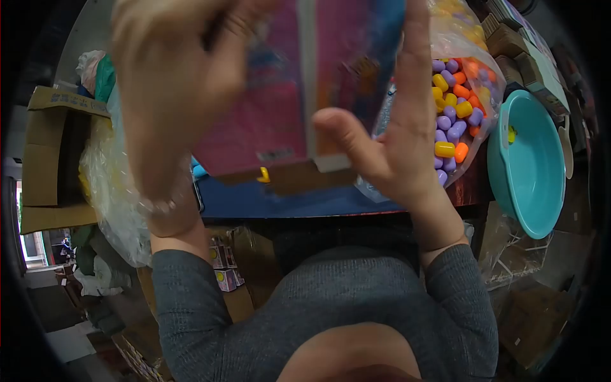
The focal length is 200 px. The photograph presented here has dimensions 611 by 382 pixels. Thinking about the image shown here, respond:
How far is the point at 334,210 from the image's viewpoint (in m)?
0.426

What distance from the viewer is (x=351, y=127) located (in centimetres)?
10.5

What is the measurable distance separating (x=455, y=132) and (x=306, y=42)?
0.396 m

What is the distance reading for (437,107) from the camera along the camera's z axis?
1.134 ft

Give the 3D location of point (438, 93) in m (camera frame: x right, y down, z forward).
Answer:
(0.310, -0.209, 0.342)

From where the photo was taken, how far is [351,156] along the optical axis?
4.57 inches

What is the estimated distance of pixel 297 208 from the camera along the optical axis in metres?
0.442

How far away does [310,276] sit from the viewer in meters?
0.266

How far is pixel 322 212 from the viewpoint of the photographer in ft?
1.398

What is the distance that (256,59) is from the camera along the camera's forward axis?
10.2cm

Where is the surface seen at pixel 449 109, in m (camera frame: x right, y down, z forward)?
(0.317, -0.163, 0.320)

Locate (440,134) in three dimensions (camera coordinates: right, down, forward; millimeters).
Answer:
(294, -107, 343)

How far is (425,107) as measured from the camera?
0.298 ft
